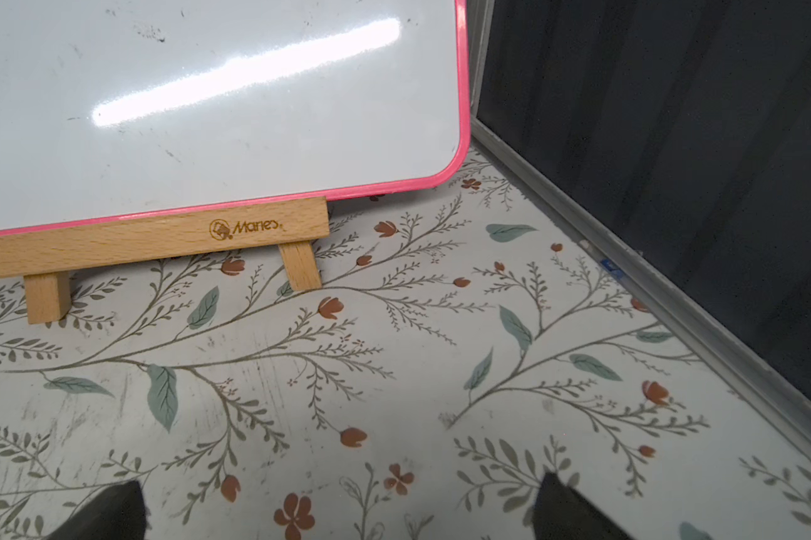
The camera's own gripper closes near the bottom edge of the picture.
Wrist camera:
1. Give me the fingertip distance to the wooden easel at [123, 246].
18.4cm.
